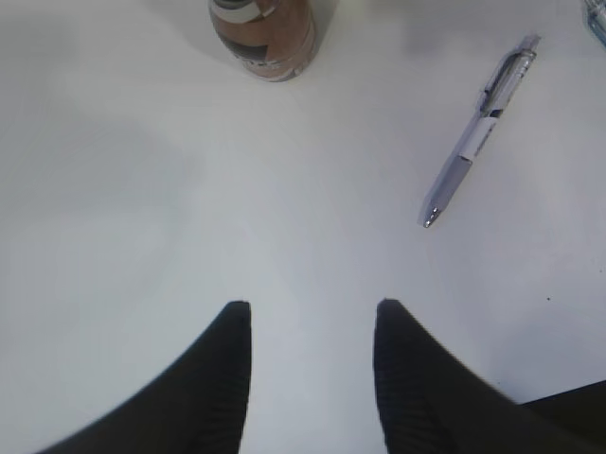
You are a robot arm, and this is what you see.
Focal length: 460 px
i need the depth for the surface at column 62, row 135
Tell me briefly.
0.364 m, roughly.

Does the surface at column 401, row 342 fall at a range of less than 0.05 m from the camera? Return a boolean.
false

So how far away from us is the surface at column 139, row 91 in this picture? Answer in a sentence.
I'd say 0.355 m.

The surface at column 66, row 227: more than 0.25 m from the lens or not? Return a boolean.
true

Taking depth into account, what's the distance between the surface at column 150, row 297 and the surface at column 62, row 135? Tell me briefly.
Straight line: 0.142 m.

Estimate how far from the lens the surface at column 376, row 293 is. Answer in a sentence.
It's roughly 0.350 m from the lens.

